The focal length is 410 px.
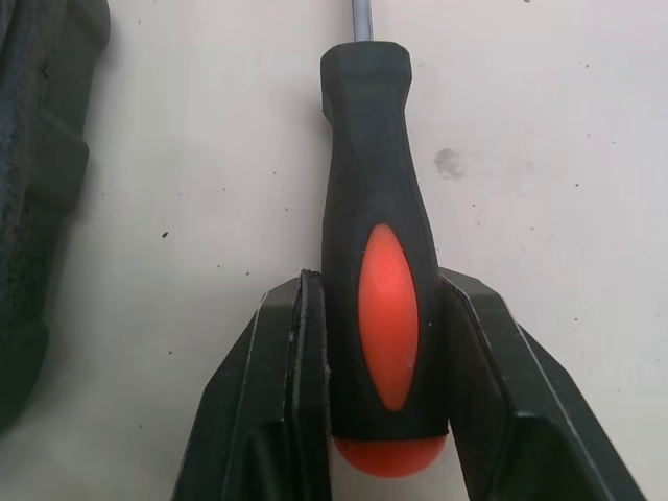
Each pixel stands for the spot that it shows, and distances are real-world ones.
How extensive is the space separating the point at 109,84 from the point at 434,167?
94 millimetres

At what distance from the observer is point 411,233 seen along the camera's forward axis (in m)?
0.082

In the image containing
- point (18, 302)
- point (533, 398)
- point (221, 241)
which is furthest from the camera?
point (221, 241)

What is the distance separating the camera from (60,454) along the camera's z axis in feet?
0.284

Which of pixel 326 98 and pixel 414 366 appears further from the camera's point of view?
pixel 326 98

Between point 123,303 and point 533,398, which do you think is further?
point 123,303

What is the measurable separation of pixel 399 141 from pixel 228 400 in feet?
0.203

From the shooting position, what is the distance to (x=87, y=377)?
3.61 inches

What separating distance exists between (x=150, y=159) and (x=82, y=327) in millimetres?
45

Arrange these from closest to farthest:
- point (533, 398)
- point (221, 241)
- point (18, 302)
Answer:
point (533, 398), point (18, 302), point (221, 241)

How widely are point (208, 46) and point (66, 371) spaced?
93 mm

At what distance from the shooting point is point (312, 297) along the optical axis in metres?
0.077

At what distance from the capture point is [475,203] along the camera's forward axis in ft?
0.364

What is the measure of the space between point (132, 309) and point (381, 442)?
2.56 inches

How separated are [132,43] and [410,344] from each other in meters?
0.114

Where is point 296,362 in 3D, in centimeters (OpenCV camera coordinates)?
(-0.6, 1.7, 6.3)

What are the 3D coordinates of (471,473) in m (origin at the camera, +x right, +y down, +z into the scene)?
(0.023, 0.038, 0.069)

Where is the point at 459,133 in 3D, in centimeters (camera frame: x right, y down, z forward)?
(3.5, -3.3, 11.5)

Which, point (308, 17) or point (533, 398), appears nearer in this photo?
point (533, 398)

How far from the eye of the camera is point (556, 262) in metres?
0.107

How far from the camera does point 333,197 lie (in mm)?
88

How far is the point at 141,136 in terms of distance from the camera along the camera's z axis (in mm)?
110

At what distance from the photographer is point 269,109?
0.371ft
